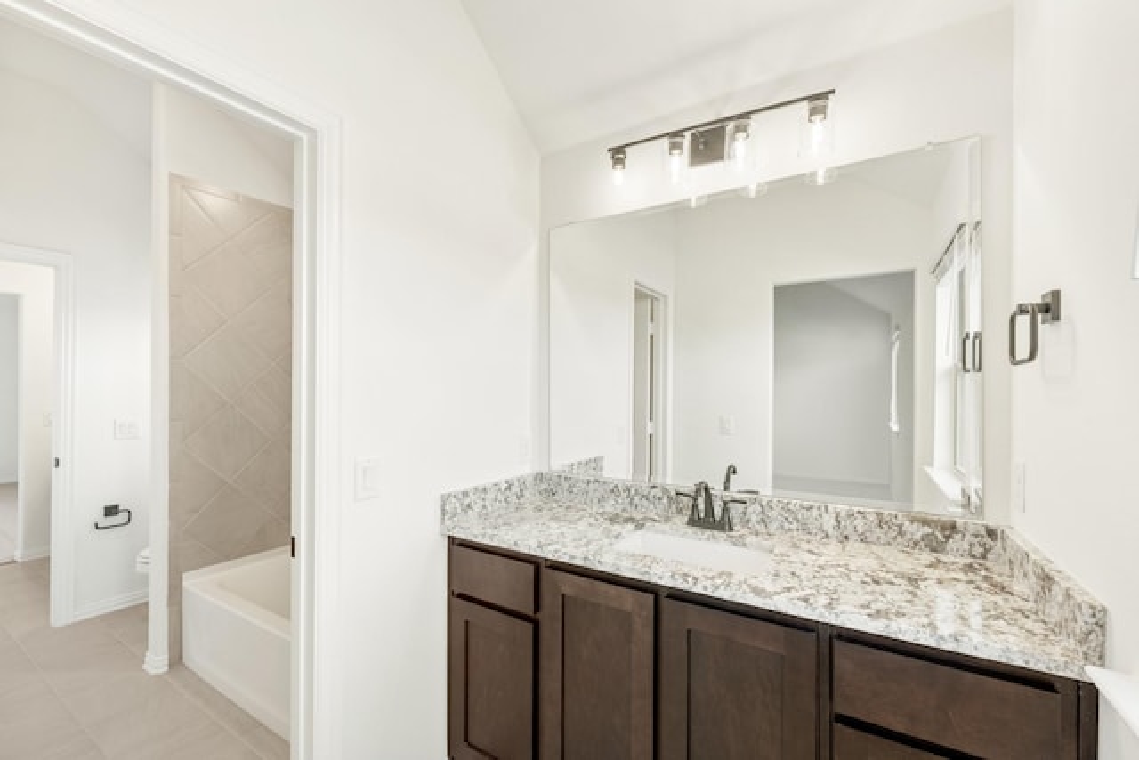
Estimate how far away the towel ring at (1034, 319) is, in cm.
111.7
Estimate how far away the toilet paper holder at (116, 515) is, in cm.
319.2
